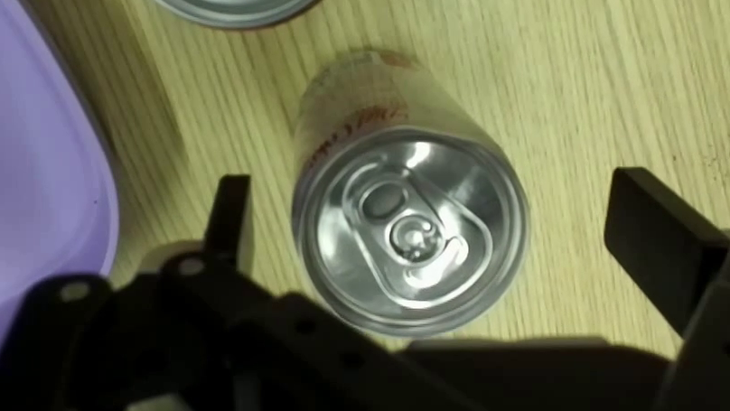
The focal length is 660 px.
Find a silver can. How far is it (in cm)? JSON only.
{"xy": [411, 212], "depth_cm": 15.3}
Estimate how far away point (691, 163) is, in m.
0.259
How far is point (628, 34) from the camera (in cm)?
24.6
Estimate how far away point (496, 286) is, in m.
0.158
